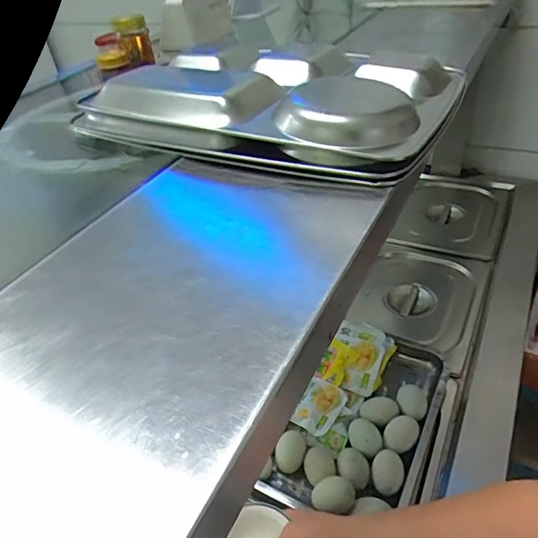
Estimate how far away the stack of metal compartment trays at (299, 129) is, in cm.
45.3
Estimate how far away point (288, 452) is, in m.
0.663
